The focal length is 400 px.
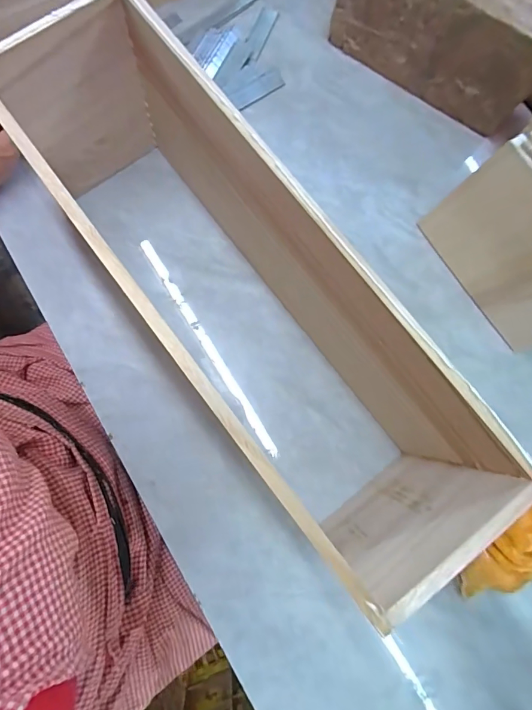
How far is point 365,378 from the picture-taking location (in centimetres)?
35.9

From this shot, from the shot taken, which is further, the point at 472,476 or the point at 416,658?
the point at 416,658

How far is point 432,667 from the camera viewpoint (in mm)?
355

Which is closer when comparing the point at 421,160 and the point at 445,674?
the point at 445,674

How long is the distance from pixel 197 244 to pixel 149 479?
0.23 m

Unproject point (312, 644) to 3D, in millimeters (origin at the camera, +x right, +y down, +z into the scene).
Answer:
(36, 243, 348)

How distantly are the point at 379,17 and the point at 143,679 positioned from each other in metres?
0.67

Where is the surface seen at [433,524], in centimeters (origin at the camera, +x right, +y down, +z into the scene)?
(9.7, 9.9, 24.8)

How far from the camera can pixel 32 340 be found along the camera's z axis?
434mm

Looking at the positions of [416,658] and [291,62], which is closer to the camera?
[416,658]

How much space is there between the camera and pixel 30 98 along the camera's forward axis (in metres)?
0.27

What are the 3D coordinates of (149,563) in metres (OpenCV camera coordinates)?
(-0.110, 0.191, 0.365)

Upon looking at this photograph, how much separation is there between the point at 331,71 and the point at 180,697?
1.10 metres

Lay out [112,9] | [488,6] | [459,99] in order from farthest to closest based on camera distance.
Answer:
[459,99], [488,6], [112,9]

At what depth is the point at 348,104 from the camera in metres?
0.43

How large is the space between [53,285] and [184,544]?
269 mm

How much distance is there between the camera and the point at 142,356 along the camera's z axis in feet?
1.20

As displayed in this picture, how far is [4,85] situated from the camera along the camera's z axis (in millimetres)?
246

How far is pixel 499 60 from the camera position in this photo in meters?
0.37

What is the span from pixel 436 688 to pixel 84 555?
1.012 feet

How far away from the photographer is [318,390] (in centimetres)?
37.9

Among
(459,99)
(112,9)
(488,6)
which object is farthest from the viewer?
(459,99)

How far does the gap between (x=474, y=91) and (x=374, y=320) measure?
1.016ft
